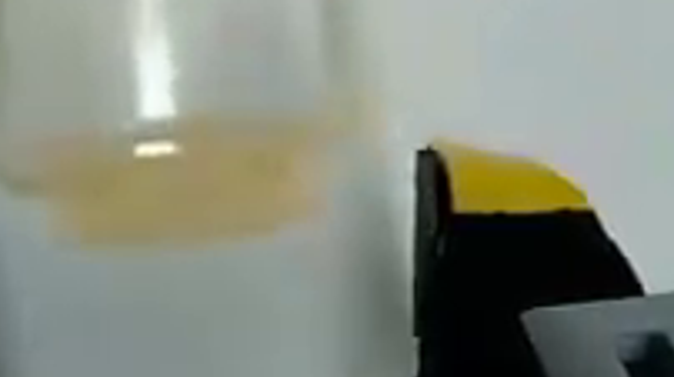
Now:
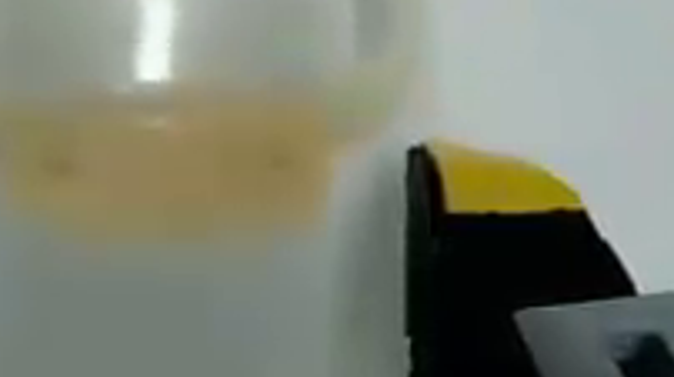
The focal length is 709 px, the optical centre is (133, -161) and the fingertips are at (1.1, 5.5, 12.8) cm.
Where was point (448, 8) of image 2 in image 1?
[394, 44]
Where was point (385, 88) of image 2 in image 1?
[348, 121]
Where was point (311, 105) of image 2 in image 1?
[288, 130]
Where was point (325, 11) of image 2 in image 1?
[296, 55]
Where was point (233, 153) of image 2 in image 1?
[228, 172]
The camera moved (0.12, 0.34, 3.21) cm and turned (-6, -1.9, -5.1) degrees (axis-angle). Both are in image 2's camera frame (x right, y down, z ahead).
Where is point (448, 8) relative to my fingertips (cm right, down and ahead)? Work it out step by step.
In image 1: (394, 44)
Lens distortion: too large to triangulate
Depth by eye ≈ 14.6 cm
Right of the camera ≈ 7.1 cm
Down from the camera ≈ 3.8 cm
From the fingertips = (right, down, depth) - fingertips = (7.1, 3.8, 14.6) - (1.1, 5.5, 12.8) = (6.0, -1.7, 1.8) cm
Is that point where the fingertips would close? no
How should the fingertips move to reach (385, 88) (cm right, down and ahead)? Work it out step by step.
In image 1: (348, 121)
Lens distortion: too large to triangulate
Depth by eye ≈ 13.8 cm
Right of the camera ≈ 5.4 cm
Down from the camera ≈ 5.3 cm
From the fingertips = (right, down, depth) - fingertips = (5.4, 5.3, 13.8) - (1.1, 5.5, 12.8) = (4.3, -0.2, 1.0) cm
Is that point where the fingertips would close? maybe
